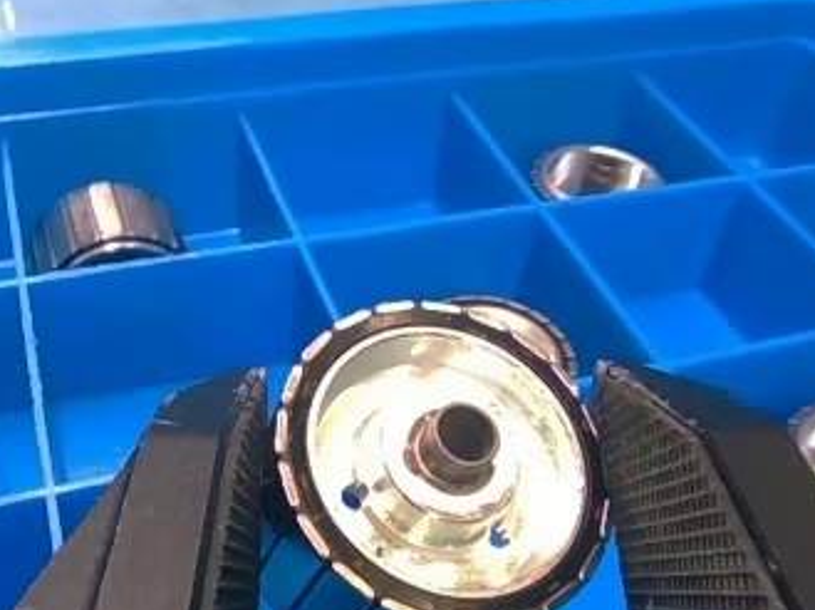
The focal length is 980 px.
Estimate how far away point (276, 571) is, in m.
0.09
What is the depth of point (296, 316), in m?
0.20
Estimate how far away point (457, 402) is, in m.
0.09
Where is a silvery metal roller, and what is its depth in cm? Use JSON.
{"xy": [439, 499], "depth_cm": 9.0}
